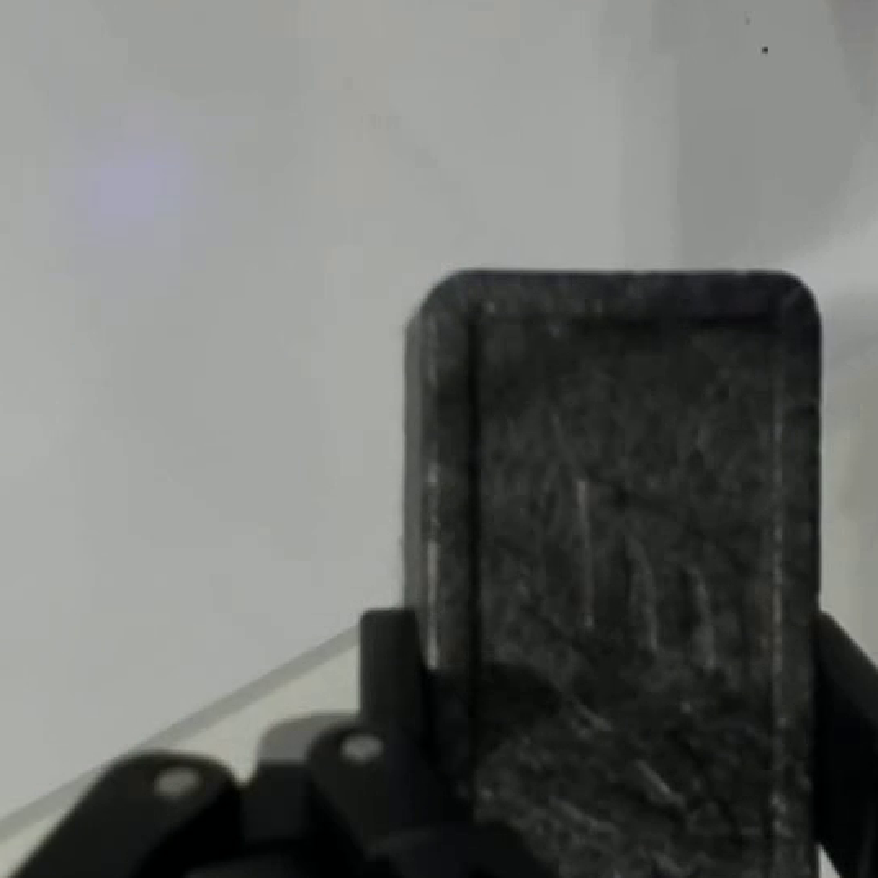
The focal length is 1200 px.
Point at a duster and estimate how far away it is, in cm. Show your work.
Pixel: (635, 484)
Endpoints: (412, 610), (816, 610)
Apparent span = 816 − 412 = 404 px
Real span ≈ 4.9 cm
Depth = focal length × real span ÷ apparent span = 1200 × 4.9 ÷ 404 = 14.6 cm
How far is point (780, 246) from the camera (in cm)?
35.7
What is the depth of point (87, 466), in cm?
26.6
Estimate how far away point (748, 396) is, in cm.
14.7
